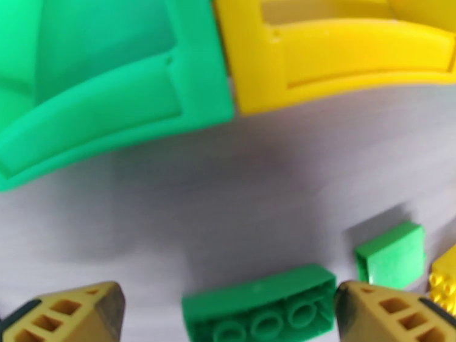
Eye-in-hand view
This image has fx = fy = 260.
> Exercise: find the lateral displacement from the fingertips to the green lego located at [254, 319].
1.0 centimeters right.
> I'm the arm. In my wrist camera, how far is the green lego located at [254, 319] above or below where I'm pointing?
0.7 centimeters down.
